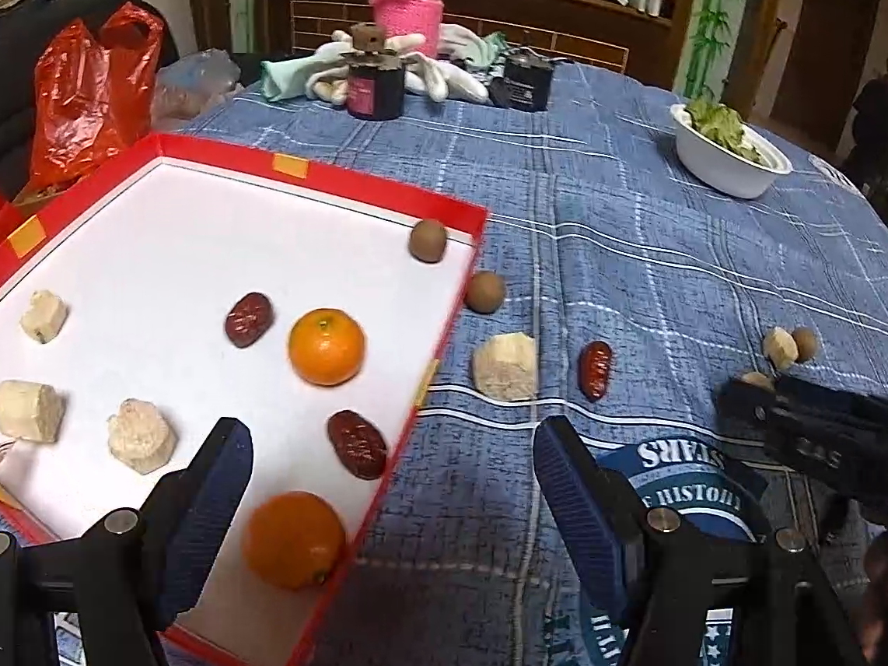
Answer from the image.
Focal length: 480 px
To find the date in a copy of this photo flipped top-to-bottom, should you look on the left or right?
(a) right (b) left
a
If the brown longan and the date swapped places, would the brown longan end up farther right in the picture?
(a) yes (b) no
a
